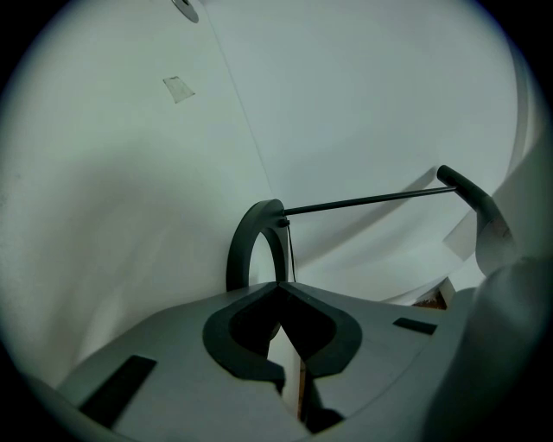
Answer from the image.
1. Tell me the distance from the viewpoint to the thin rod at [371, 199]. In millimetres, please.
181 mm
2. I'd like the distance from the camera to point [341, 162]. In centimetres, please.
22.3 cm
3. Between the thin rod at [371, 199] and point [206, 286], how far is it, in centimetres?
24.0 cm
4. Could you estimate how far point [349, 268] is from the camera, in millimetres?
413 mm
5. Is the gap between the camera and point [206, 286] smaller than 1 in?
no
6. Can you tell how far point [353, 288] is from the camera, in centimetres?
35.7 cm
